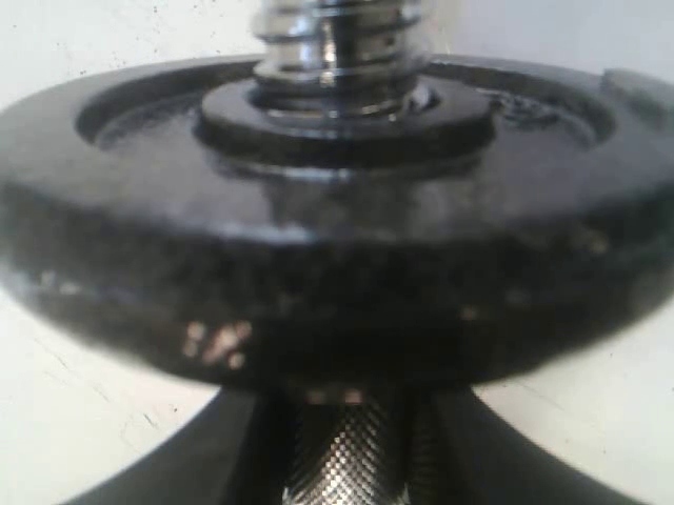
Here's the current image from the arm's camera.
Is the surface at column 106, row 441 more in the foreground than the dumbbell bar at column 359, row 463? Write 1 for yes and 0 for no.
0
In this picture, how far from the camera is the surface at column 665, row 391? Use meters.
0.169
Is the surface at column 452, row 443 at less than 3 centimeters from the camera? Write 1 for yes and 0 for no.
0
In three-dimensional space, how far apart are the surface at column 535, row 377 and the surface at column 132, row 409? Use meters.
0.146
